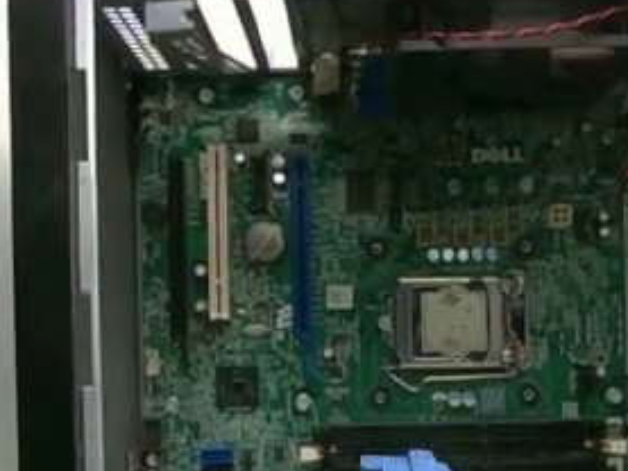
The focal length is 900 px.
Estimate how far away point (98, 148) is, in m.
0.370
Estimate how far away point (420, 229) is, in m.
0.450
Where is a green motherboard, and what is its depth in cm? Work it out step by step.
Location: (372, 286)
Edges: (144, 317), (627, 314)
Size in the image = √((627 − 144)² + (317 − 314)²) = 483 px
Physical size ≈ 24.5 cm
Distance from the camera = focal length × physical size ÷ size in the image = 900 × 24.5 ÷ 483 = 45.7 cm
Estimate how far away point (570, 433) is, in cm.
45.0
